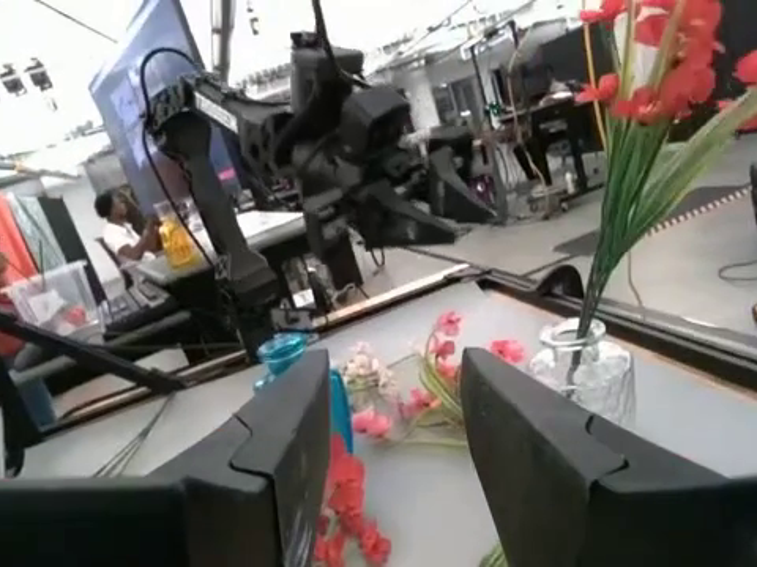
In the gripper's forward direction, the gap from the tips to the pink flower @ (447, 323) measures 364 mm.
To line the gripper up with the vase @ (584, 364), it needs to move 156 mm right.
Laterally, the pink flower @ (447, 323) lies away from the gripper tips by 88 mm right.
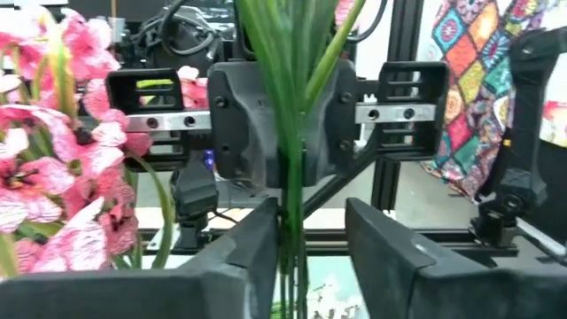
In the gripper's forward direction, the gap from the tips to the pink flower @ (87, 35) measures 74 mm.
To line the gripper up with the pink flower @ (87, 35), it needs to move 120 mm left.
